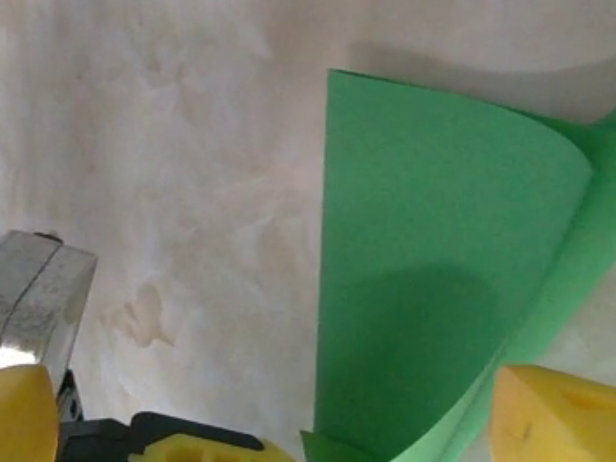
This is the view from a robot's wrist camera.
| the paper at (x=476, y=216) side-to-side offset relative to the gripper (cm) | 4.4 right |
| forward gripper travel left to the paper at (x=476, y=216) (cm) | 5.7 |
